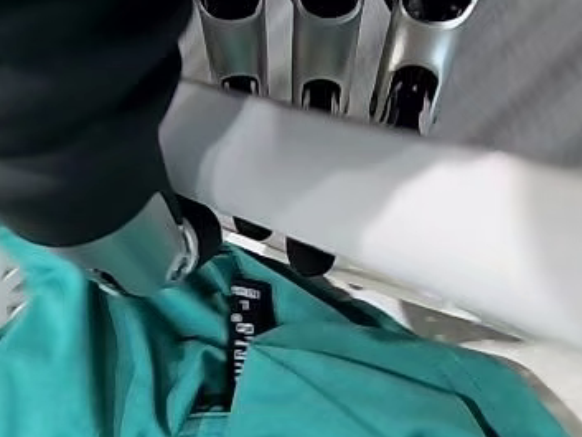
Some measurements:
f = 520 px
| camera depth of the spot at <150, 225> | 9.0 centimetres. |
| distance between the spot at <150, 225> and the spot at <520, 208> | 6.3 centimetres. |
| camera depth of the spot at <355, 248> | 10.3 centimetres. |
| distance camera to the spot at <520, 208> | 9.0 centimetres. |
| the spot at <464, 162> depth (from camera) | 9.8 centimetres. |
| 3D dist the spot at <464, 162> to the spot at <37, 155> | 7.2 centimetres. |
